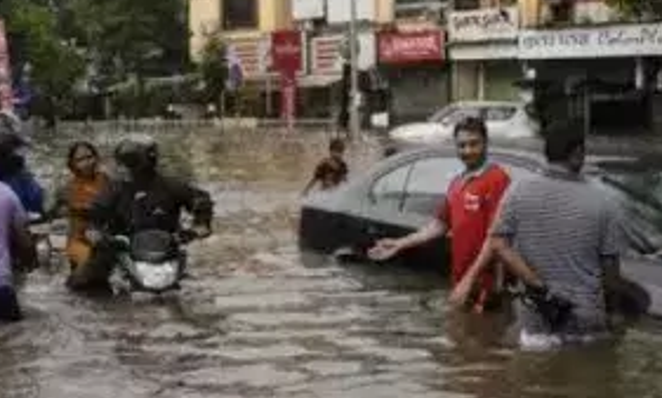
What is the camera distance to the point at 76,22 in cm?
5513

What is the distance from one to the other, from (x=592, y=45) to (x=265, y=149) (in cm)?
960

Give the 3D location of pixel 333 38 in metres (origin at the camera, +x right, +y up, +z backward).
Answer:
(0.08, 5.29, -49.00)

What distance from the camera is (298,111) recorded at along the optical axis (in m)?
49.5

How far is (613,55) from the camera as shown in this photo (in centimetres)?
3724

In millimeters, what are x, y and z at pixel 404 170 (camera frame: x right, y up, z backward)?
(513, 198, -10415)

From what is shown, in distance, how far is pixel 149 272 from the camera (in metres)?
9.52

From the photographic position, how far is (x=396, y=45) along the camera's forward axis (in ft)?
150

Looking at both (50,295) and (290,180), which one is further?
(290,180)

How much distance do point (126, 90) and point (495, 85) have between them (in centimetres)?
1686

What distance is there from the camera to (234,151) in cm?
3288

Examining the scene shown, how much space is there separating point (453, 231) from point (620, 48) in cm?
2912

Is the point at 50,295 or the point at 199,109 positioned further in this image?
the point at 199,109

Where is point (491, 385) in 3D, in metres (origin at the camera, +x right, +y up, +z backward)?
(0.77, -0.89, -7.09)

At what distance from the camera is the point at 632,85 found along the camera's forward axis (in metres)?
38.3

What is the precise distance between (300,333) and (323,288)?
161 cm

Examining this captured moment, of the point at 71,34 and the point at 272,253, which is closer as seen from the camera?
the point at 272,253

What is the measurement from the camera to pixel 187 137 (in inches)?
1623

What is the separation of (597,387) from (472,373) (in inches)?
27.5

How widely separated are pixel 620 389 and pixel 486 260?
1323 millimetres

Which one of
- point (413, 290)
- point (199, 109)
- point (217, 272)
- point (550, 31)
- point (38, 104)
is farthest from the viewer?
point (199, 109)

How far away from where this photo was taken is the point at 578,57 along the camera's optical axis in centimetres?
3871

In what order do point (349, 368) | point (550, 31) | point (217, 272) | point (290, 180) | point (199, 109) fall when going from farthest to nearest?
1. point (199, 109)
2. point (550, 31)
3. point (290, 180)
4. point (217, 272)
5. point (349, 368)
